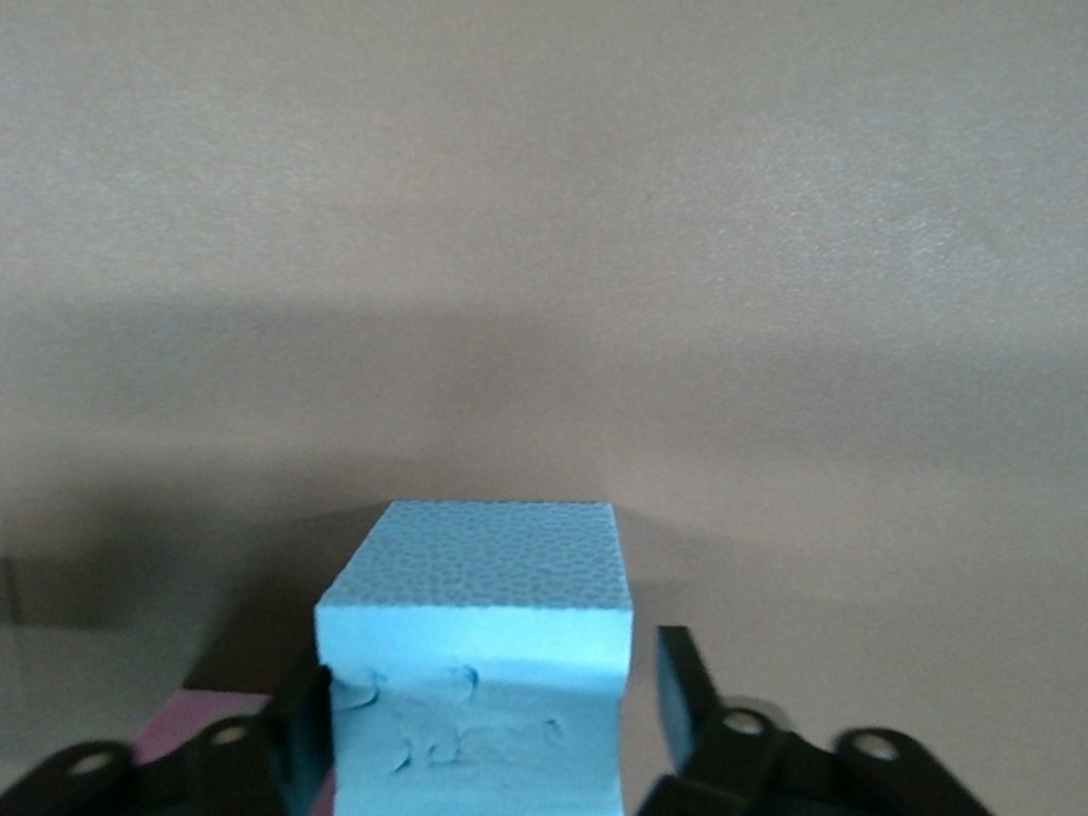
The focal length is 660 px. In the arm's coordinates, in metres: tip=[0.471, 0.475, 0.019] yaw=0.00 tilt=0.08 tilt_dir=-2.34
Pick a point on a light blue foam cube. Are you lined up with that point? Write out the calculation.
Light blue foam cube: at (471, 646)
Where the gripper would land: (504, 650)
Offset right in the picture ~ 0.000 m
Offset up in the picture ~ 0.025 m
Picture right, in the arm's axes = (cos(yaw), sin(yaw)) = (cos(0.00), sin(0.00)) = (1.000, 0.000)
Picture up, in the arm's axes = (-sin(yaw), cos(yaw)) = (0.000, 1.000)
Move = offset right * picture right + offset up * picture up = 0.000 * (1.000, 0.000) + 0.025 * (0.000, 1.000) = (0.000, 0.025) m
Target = tip + move = (0.471, 0.475) + (0.000, 0.025) = (0.471, 0.500) m
Distance to move = sqrt(0.000**2 + 0.025**2) = 0.025 m
Lined up (within 0.02 m)? 0.025 >= 0.02, so no
